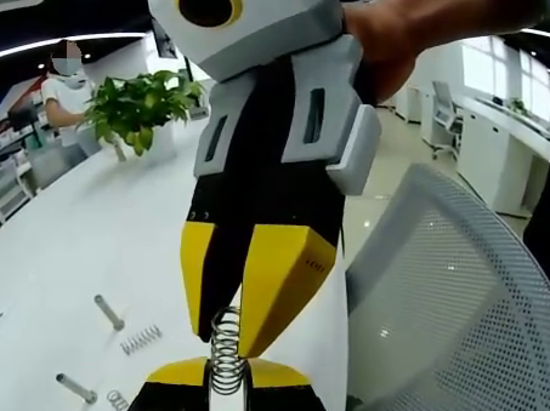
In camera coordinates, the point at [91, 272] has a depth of 342 millimeters.
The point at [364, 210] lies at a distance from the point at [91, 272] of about 1864 millimeters.
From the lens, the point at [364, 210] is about 1909 millimeters away.
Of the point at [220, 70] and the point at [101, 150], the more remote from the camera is the point at [101, 150].
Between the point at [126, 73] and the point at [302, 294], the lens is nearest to the point at [302, 294].
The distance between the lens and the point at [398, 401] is 163 millimeters.
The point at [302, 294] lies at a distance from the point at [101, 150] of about 1541 millimeters.
